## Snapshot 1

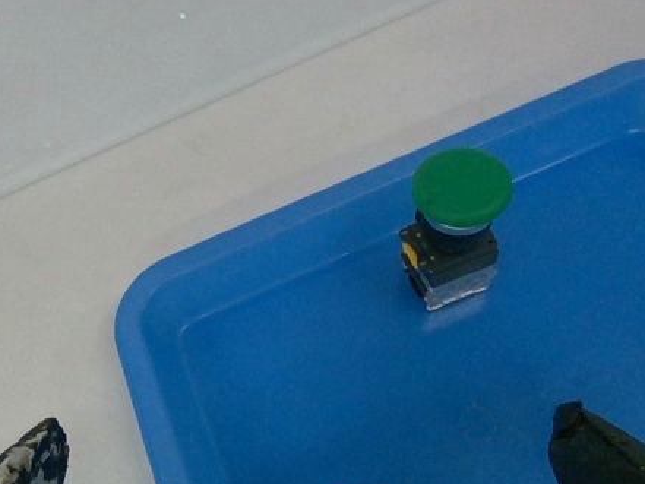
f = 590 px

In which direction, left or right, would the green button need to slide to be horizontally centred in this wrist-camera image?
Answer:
Left.
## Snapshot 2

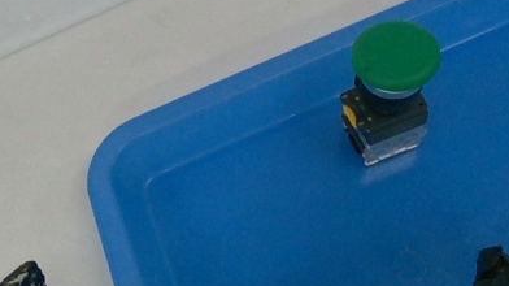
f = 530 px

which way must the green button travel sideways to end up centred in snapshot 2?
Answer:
Left.
